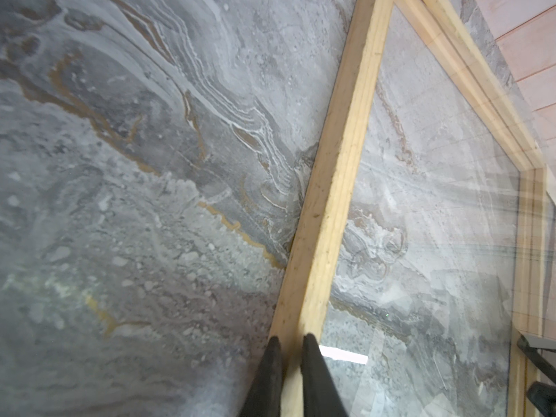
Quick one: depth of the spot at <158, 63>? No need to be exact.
~10 cm
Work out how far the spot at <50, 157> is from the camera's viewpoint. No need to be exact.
~8 cm
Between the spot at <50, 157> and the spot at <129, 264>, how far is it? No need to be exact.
~4 cm
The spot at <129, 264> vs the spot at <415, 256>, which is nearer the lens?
the spot at <129, 264>
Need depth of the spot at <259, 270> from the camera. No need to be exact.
~11 cm
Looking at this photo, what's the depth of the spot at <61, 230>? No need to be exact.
~8 cm
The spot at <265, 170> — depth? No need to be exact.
~11 cm
